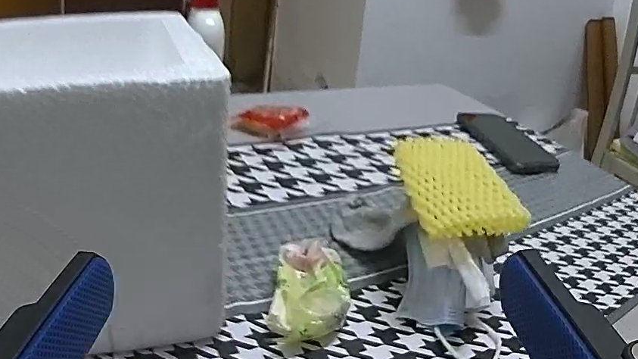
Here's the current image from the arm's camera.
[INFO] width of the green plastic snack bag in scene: 4.6 cm
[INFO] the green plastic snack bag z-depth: 25.9 cm
